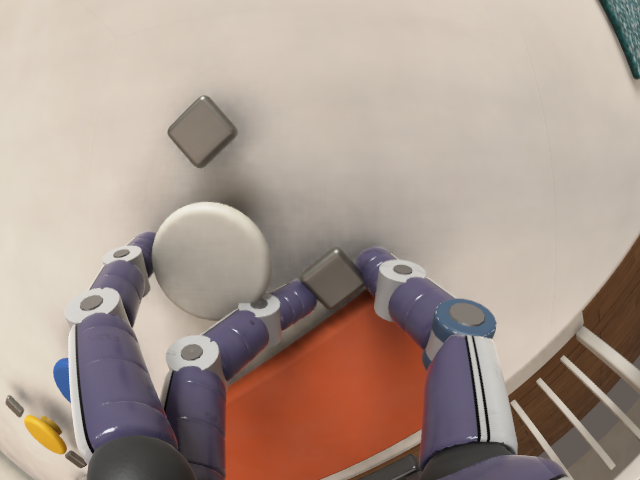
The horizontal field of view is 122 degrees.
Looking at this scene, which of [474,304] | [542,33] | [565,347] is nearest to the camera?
[474,304]

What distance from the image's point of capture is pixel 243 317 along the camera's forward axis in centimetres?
10.0

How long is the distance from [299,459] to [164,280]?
0.523 feet

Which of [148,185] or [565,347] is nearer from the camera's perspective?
[148,185]

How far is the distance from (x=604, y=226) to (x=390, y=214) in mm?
181

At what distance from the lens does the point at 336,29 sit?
0.109 m

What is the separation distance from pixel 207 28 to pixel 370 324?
0.157m

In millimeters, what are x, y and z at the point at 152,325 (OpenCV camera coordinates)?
(-93, 47, 144)

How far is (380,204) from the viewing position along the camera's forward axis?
13.5 cm

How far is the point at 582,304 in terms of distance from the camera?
0.172 m

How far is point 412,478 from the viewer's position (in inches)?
7.00

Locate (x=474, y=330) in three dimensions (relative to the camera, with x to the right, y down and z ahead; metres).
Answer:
(0.044, 0.026, 0.074)

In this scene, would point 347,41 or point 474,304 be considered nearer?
point 474,304

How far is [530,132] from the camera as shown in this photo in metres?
0.129

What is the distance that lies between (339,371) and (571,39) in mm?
249

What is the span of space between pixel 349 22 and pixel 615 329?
8.347 feet

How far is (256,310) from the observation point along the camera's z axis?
0.348 feet

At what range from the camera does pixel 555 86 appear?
0.397 ft

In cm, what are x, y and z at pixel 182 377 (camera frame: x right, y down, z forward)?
(-3.8, 3.8, 7.1)

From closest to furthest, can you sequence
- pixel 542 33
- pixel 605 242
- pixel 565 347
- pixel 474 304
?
pixel 474 304, pixel 542 33, pixel 605 242, pixel 565 347

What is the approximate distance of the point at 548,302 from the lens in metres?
0.165

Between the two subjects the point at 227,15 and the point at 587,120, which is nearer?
the point at 227,15

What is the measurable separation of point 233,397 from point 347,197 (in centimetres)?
12.4
